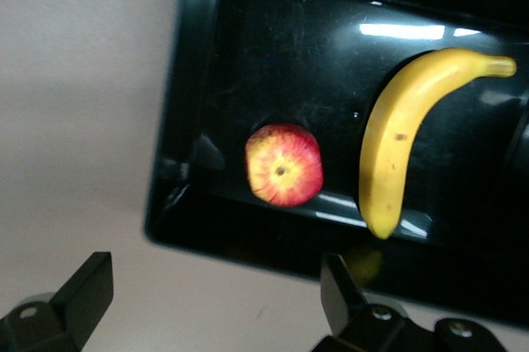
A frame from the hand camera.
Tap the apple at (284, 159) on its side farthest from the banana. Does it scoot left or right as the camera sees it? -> right
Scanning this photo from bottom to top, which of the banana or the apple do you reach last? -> the banana
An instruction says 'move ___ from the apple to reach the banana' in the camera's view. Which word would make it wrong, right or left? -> left
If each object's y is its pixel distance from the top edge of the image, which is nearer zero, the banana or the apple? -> the banana
